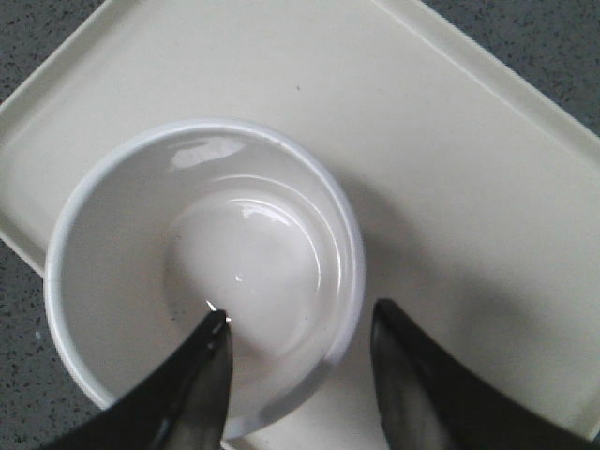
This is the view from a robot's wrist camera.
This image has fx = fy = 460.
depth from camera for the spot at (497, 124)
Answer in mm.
233 millimeters
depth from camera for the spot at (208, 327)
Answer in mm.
101 millimeters
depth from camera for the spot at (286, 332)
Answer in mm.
213 millimeters
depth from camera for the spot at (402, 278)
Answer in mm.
223 millimeters
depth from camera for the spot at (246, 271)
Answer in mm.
221 millimeters
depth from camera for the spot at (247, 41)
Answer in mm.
242 millimeters
